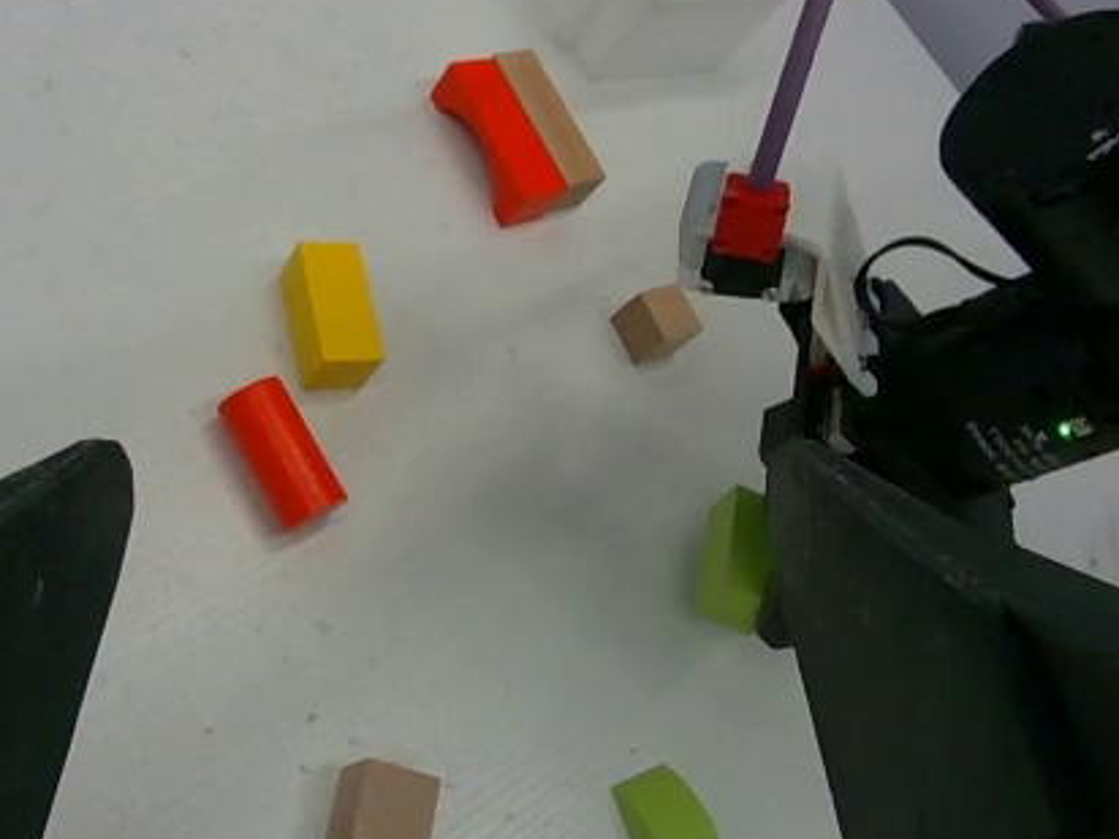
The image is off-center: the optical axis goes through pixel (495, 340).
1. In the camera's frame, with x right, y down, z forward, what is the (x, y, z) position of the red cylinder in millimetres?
[-74, 40, 366]
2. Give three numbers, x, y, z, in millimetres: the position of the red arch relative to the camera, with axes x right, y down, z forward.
[-1, -90, 484]
